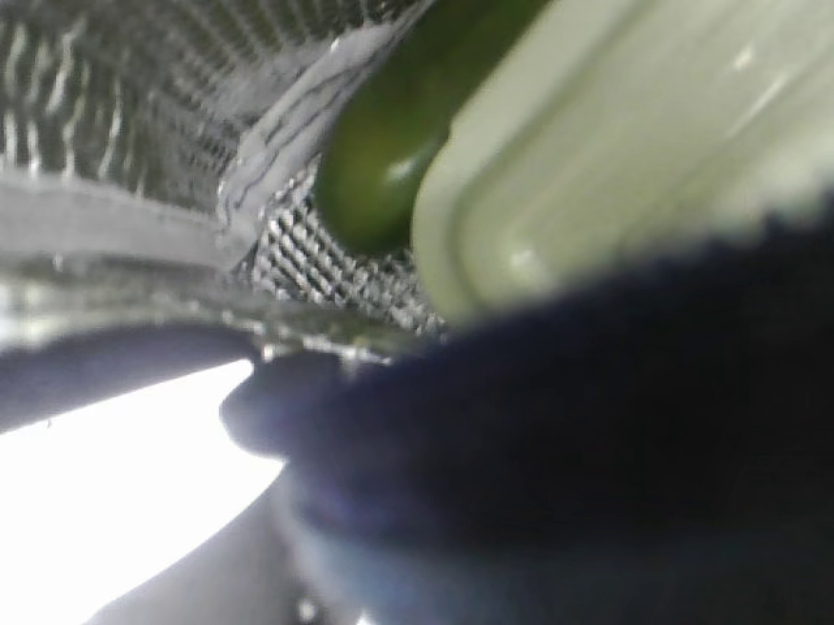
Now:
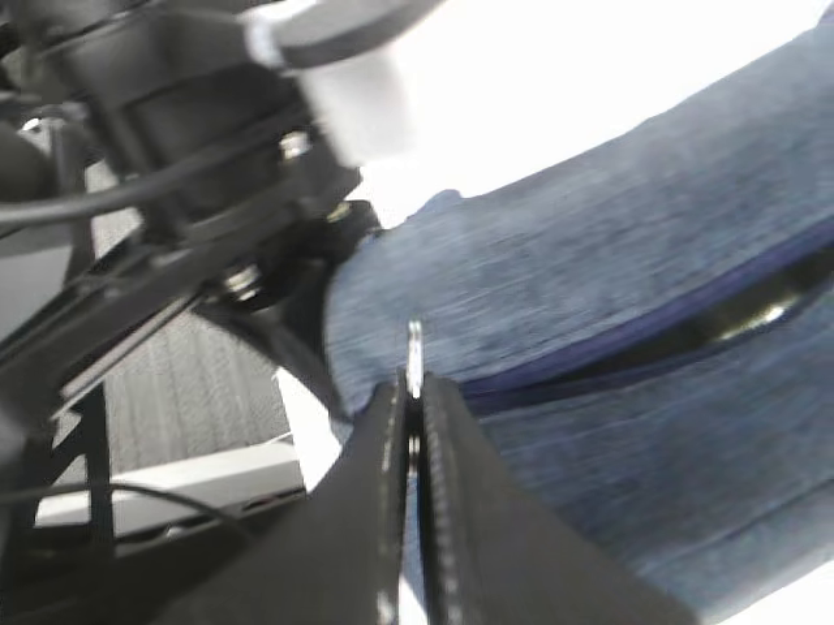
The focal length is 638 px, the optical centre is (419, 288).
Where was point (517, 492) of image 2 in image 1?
on the gripper
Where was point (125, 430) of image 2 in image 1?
out of view
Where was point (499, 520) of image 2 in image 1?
on the gripper
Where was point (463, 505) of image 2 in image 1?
on the gripper
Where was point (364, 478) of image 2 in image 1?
on the gripper
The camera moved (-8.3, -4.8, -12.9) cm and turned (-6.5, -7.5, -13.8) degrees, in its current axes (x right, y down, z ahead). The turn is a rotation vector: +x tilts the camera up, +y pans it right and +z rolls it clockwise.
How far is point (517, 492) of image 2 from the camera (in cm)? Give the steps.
Match in image 1: it moves with the camera, so can't triangulate
Depth by eye ≈ 8.1 cm
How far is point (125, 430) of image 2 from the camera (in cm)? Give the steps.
Match in image 1: out of view, so can't triangulate
Depth by eye ≈ 147.8 cm
